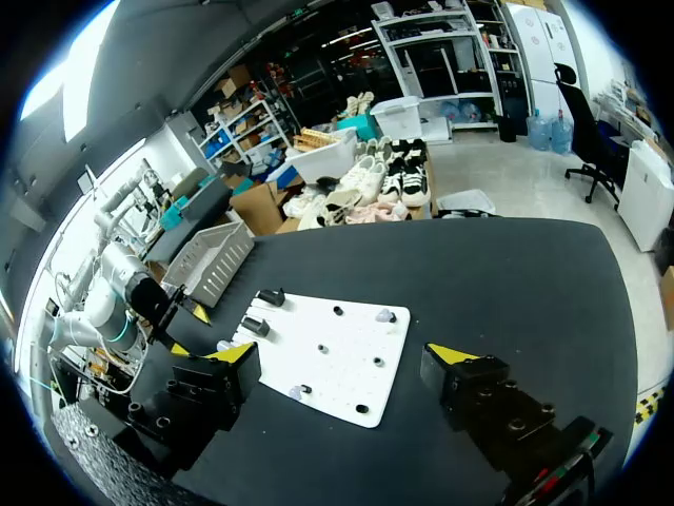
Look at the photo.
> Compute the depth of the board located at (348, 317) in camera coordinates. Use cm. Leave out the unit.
30.7
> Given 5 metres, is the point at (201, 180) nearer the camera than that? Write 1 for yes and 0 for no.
1
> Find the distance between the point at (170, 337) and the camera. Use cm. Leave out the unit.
28.9
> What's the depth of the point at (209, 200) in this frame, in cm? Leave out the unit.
126.9
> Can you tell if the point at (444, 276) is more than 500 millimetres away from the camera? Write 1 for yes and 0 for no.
0
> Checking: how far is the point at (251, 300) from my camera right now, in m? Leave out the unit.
0.434
